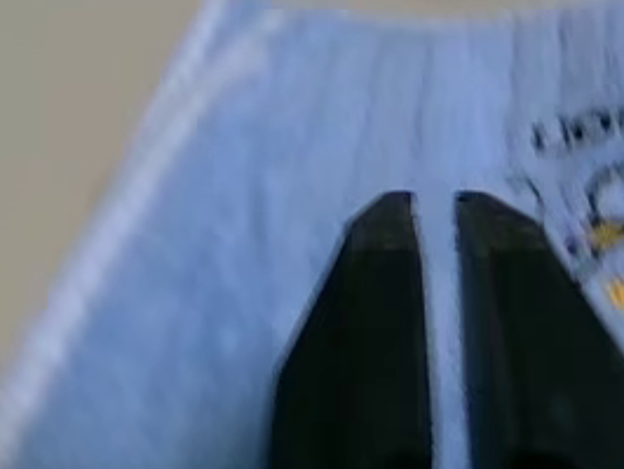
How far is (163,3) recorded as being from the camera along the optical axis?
291 millimetres

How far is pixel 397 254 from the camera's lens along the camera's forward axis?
107 mm

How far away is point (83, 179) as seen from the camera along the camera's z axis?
233mm

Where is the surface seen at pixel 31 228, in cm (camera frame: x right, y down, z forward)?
(-6.6, -0.2, 22.1)

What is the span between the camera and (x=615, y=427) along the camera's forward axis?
3.29 inches

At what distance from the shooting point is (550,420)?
0.083 meters

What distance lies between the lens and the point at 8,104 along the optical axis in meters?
0.253

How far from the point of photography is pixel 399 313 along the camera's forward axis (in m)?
0.098

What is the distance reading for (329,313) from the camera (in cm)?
10.2

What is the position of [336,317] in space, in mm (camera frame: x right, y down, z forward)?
(3, 9, 101)

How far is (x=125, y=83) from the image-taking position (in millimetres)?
260
